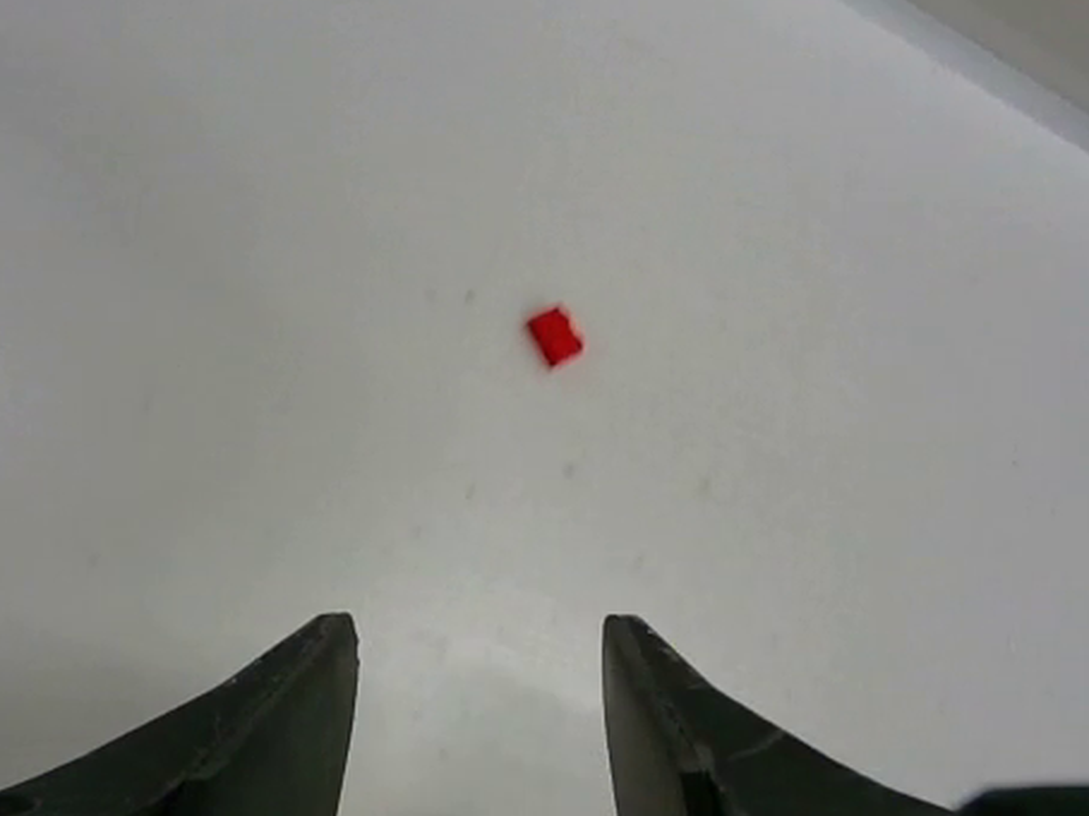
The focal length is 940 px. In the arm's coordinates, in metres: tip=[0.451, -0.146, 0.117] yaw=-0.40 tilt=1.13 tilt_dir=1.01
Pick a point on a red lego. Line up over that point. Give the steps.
Red lego: at (555, 337)
Going straight down, the gripper lands at: (376, 673)
Error right in the picture ~ 0.048 m
Error up in the picture ~ 0.097 m
Picture right, in the arm's axes = (cos(yaw), sin(yaw)) = (cos(-0.40), sin(-0.40)) = (0.921, -0.389)
Picture up, in the arm's axes = (-sin(yaw), cos(yaw)) = (0.389, 0.921)
Move = error right * picture right + error up * picture up = 0.048 * (0.921, -0.389) + 0.097 * (0.389, 0.921) = (0.082, 0.071) m
New position = tip + move = (0.451, -0.146) + (0.082, 0.071) = (0.533, -0.075) m
Length of the move = sqrt(0.082**2 + 0.071**2) = 0.108 m
Lined up to begin with (within 0.02 m)? 0.108 >= 0.02, so no
